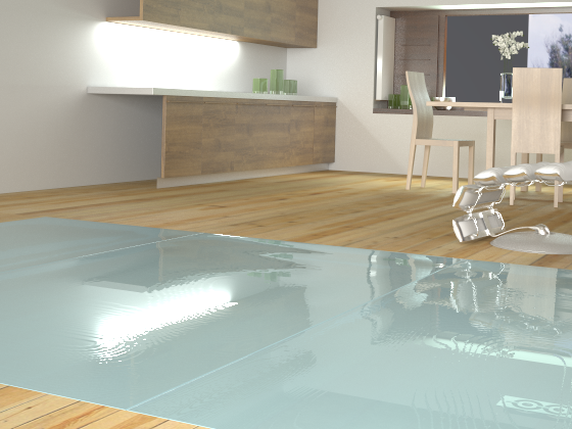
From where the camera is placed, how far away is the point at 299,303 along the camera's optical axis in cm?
317

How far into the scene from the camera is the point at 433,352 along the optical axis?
2566mm

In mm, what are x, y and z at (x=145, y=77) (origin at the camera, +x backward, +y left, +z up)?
(-7963, 1235, 1209)

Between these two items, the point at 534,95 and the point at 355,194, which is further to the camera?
the point at 355,194

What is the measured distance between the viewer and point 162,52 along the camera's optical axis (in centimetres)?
815

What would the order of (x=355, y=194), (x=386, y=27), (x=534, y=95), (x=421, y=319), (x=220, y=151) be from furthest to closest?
(x=386, y=27) → (x=220, y=151) → (x=355, y=194) → (x=534, y=95) → (x=421, y=319)

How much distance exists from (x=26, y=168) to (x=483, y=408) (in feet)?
17.6

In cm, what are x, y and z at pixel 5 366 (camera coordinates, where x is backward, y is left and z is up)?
(-239, 71, -38)

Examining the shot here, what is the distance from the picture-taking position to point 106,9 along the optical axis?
7.43 metres

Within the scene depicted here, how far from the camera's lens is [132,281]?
351cm

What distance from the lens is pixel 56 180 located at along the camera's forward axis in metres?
7.13

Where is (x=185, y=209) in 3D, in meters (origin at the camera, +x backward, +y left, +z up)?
(-5.89, 0.64, 0.03)

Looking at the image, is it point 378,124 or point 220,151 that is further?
point 378,124

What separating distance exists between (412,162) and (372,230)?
2.71 meters

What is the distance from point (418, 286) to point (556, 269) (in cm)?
81

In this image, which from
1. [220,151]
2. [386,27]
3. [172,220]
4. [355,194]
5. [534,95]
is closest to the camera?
[172,220]

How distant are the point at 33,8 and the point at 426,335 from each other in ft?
16.3

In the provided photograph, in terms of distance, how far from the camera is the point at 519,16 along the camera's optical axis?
9.23 meters

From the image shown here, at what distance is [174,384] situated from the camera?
7.39 ft

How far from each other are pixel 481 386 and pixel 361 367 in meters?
0.32

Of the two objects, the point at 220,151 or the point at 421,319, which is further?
the point at 220,151

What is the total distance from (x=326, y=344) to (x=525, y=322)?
2.39 feet

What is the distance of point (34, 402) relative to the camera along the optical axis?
211 centimetres
